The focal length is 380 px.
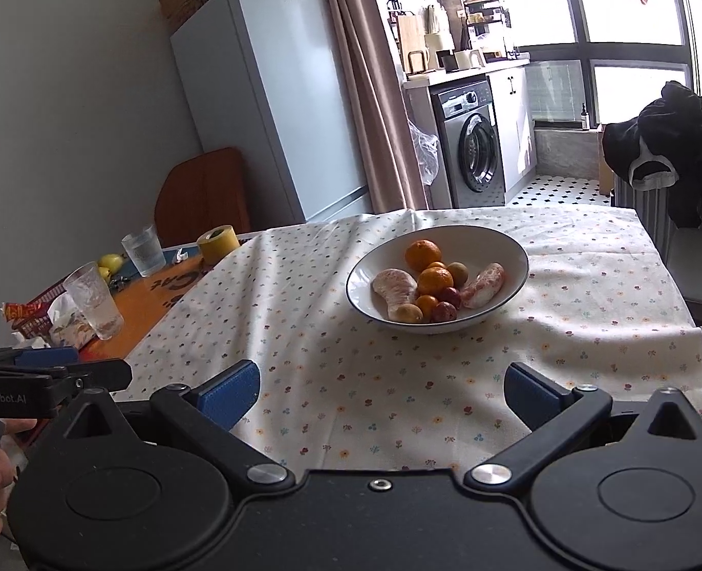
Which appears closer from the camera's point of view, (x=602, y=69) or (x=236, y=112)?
(x=236, y=112)

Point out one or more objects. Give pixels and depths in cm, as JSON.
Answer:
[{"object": "flowered tablecloth", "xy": [369, 385], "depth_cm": 34.9}, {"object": "lemon", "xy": [111, 262], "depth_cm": 86.4}, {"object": "white bowl", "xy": [492, 249], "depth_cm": 43.8}]

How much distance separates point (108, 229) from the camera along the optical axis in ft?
4.03

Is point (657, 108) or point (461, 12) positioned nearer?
point (657, 108)

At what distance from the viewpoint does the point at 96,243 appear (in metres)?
1.20

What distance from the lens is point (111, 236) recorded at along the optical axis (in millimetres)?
1247

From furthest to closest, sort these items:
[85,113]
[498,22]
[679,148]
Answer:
[498,22], [85,113], [679,148]

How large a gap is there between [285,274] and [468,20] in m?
2.72

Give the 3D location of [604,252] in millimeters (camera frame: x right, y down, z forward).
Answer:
(319, -40, 405)

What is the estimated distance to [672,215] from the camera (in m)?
0.88

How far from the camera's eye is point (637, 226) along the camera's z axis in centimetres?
43.2

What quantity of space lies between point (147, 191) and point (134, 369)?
43.22 inches

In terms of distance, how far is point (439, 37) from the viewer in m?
1.82

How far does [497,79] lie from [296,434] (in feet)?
7.63

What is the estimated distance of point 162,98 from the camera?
1260mm

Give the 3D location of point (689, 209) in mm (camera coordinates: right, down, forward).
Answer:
(1034, -225, 811)

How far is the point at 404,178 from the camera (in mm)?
1435

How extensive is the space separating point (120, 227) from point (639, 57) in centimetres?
306.5
